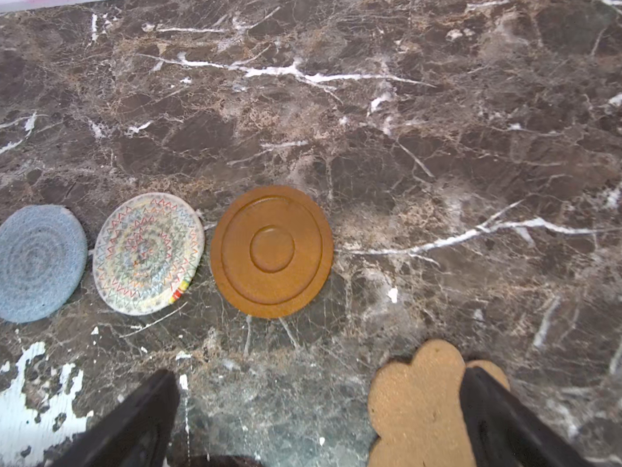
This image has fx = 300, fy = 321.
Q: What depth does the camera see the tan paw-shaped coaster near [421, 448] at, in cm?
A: 22.0cm
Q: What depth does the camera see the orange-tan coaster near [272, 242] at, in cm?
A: 26.7cm
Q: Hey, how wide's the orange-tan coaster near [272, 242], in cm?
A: 10.8cm
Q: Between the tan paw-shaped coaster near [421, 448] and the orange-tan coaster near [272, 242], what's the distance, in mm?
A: 185mm
